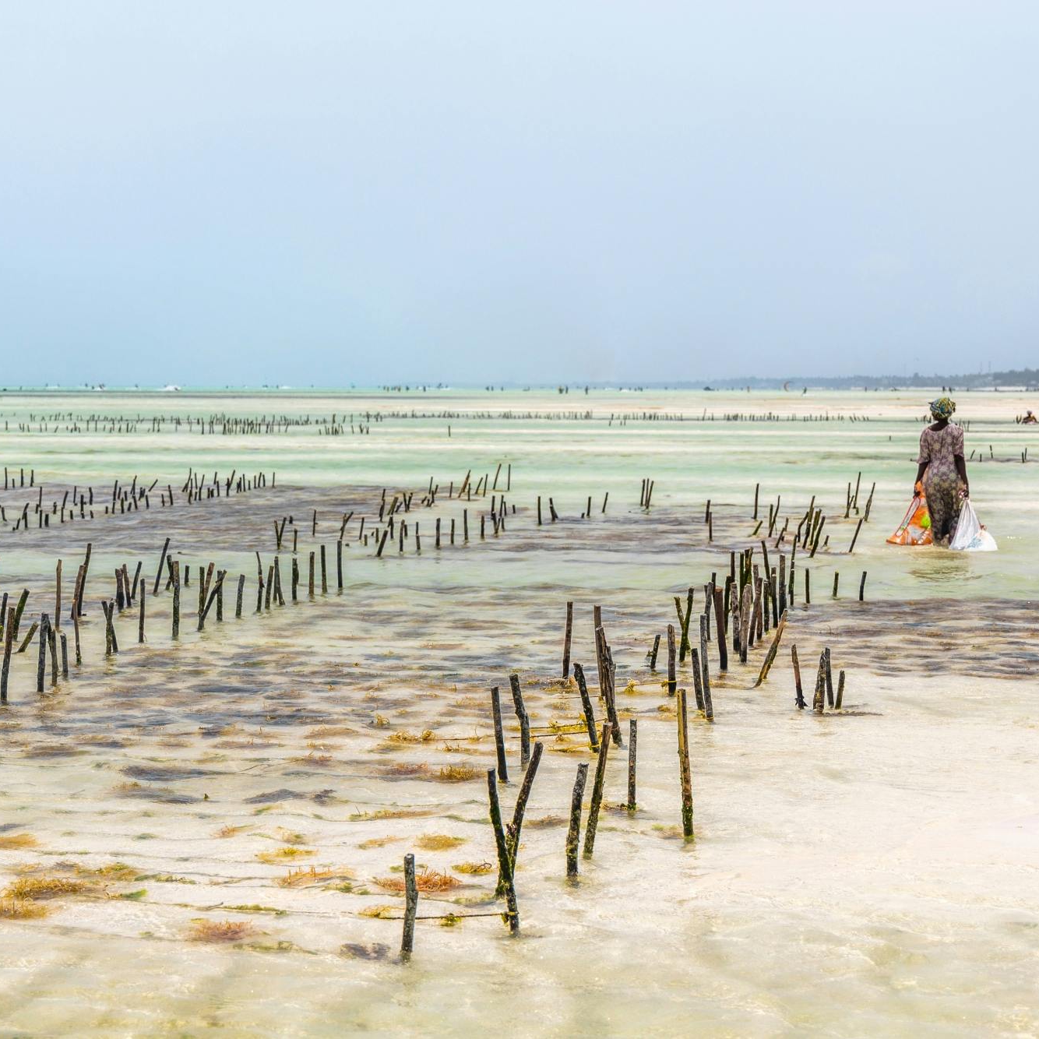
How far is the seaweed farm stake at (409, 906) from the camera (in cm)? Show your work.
Edges: (411, 853), (408, 959)
Physical span ≈ 37.4 cm
Span in the image = √((411 − 408)² + (959 − 853)²) = 106 px
Focal length ≈ 1500 px
Depth = focal length × physical span ÷ span in the image = 1500 × 37.4 ÷ 106 = 529.2 cm
